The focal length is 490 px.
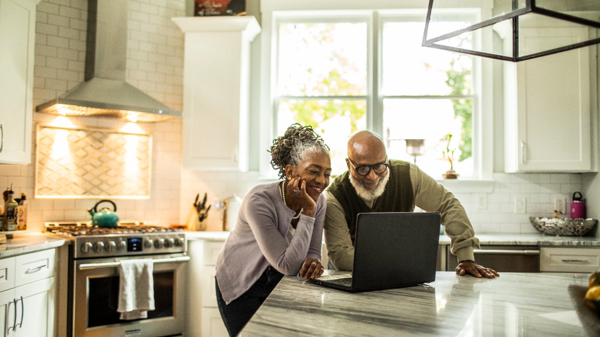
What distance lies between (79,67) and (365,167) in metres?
2.77

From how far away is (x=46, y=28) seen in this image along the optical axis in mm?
3775

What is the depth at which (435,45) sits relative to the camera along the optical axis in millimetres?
1570

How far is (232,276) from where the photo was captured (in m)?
2.02

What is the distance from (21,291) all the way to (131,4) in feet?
8.17

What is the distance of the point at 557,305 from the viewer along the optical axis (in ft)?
4.58

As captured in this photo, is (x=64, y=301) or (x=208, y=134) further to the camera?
(x=208, y=134)

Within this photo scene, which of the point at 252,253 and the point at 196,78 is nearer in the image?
the point at 252,253

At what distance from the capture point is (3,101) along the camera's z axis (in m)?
3.06

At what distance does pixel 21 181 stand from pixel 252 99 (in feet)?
6.21

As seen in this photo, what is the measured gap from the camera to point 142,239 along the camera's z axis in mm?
3432

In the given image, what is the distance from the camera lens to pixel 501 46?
1.59 m

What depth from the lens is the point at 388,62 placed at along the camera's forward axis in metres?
4.22

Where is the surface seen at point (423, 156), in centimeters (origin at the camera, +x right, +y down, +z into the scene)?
(105, -10, 415)

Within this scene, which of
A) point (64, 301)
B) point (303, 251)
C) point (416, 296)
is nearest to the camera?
point (416, 296)

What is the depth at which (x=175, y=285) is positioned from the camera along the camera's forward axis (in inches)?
138

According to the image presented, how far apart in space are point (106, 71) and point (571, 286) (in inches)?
138

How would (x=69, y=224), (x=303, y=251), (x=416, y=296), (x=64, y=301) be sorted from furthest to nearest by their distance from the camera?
(x=69, y=224) → (x=64, y=301) → (x=303, y=251) → (x=416, y=296)

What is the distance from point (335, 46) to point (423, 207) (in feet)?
7.40

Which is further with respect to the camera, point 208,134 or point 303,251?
point 208,134

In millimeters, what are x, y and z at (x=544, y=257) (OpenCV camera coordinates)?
(1670, 607, 3355)

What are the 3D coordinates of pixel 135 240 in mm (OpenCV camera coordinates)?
(-1139, 499, 3404)

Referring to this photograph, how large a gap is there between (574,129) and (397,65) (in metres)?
1.46
